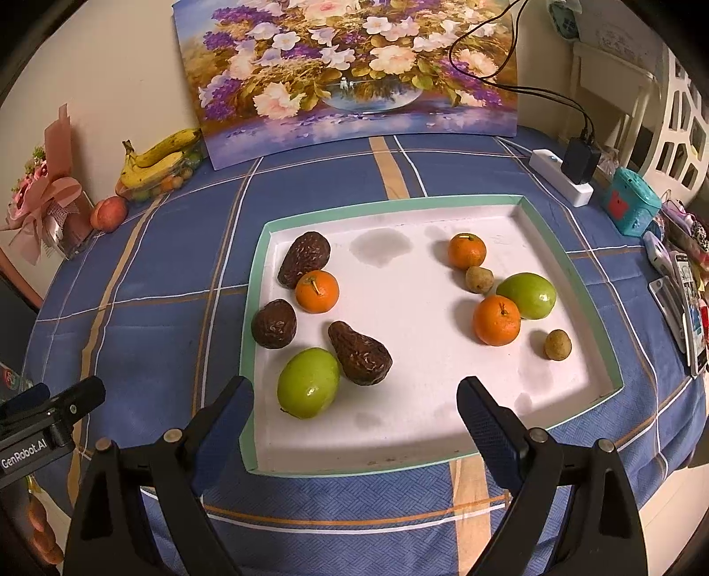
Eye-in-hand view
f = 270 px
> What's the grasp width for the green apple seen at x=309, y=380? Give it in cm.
Roughly 3.8 centimeters.
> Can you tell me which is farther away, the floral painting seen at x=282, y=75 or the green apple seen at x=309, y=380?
Looks like the floral painting.
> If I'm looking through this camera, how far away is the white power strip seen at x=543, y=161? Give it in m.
I'd say 0.309 meters.
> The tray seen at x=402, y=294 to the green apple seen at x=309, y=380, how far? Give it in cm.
About 11.3 centimeters, straight-line.
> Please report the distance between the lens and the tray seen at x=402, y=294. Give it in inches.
Roughly 9.2 inches.
